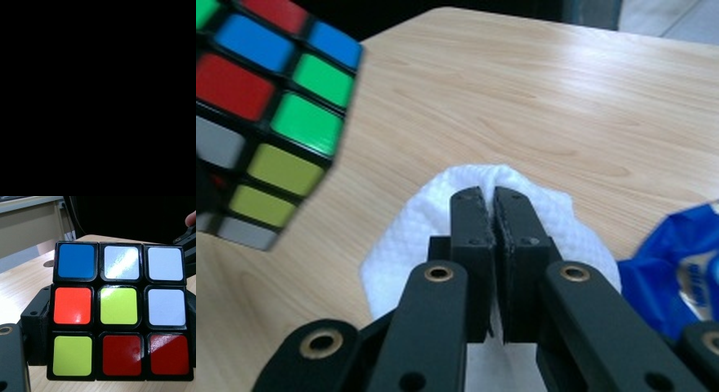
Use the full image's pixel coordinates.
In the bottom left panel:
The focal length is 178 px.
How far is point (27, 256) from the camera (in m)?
1.863
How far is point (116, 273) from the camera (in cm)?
7.8
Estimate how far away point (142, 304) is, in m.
0.075
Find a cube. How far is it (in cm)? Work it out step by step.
Position in the image: (118, 310)
Edge pixels: (49, 310), (187, 310)
Size in the image = 187 - 49 = 138 px
Physical size: about 5.9 cm
Distance = focal length * physical size / size in the image = 178 * 5.9 / 138 = 7.6 cm
